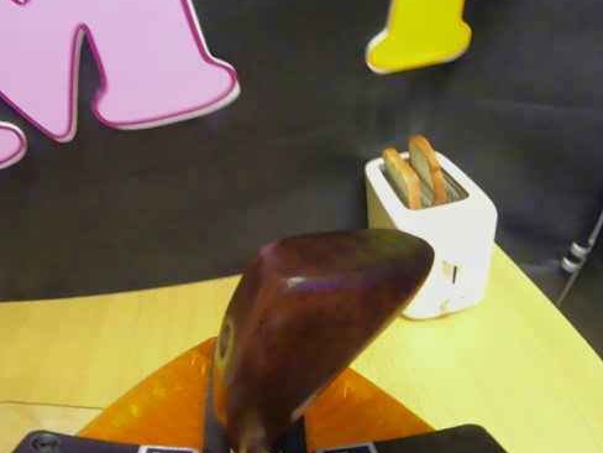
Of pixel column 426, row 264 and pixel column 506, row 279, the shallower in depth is pixel column 426, row 264.
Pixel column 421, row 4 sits 37.6 cm from the camera.
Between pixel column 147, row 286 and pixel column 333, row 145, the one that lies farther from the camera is pixel column 147, row 286.
